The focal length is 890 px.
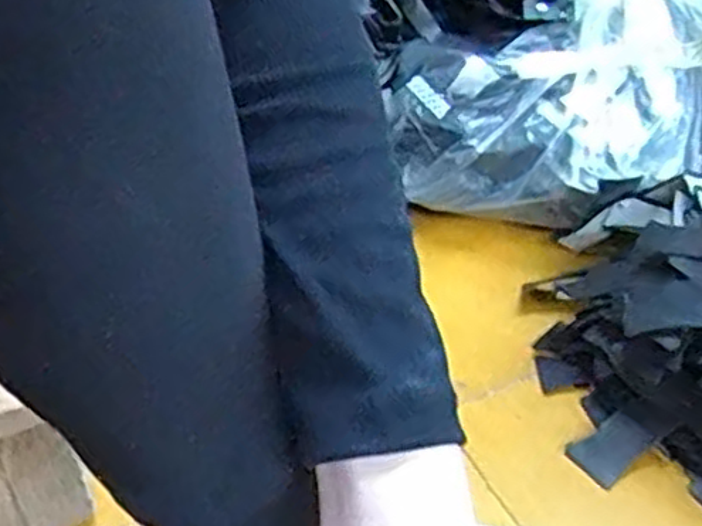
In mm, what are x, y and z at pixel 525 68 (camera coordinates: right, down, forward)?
(134, -150, 689)

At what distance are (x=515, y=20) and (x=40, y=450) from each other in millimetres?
460

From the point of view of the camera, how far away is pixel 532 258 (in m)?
0.679

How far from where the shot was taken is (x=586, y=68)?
65.4 centimetres

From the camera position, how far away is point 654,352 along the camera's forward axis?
51.8cm

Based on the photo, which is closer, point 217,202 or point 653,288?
point 217,202

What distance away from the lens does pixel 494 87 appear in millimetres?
664

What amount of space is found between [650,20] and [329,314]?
0.487 meters

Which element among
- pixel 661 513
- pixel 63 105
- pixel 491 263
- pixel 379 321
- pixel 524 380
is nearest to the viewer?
pixel 379 321

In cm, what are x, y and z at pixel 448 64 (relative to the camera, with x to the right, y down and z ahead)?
(7.7, -15.7, 70.1)

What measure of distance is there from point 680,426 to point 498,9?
1.118 feet

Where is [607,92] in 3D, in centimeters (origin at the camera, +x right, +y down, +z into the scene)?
(18.8, -12.5, 65.7)

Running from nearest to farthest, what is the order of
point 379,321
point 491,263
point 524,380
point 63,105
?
1. point 379,321
2. point 63,105
3. point 524,380
4. point 491,263

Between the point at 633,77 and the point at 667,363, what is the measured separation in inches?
9.48

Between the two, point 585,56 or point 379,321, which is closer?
point 379,321

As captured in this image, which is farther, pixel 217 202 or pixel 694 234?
pixel 694 234

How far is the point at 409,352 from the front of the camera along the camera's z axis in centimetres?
27.5

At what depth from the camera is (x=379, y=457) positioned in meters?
0.259

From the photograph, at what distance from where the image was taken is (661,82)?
678 mm

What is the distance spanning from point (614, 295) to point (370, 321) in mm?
317

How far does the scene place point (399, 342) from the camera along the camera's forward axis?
276mm

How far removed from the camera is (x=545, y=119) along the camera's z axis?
0.659 m
